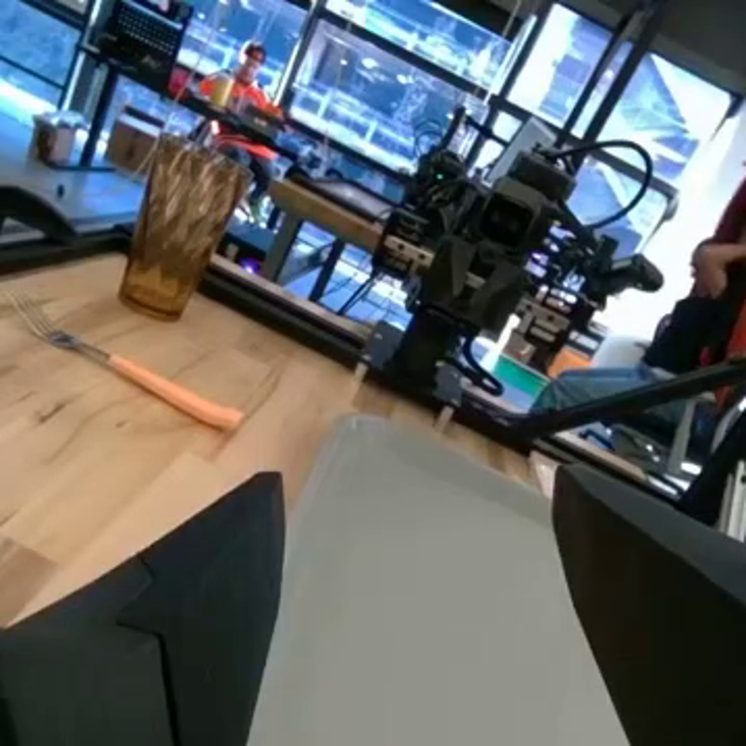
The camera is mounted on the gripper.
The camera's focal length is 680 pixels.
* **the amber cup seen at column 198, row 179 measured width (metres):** 0.072
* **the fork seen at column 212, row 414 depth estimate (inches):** 19.8
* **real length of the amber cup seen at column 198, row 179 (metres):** 0.161
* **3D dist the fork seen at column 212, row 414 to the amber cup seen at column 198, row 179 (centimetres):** 23.2
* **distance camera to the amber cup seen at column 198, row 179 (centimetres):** 60.3
